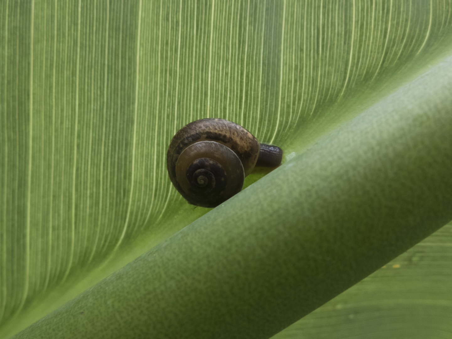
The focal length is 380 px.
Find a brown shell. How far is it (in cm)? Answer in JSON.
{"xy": [217, 135], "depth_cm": 7.3}
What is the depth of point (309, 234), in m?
0.050
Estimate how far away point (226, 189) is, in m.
0.069
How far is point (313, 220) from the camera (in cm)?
5.0
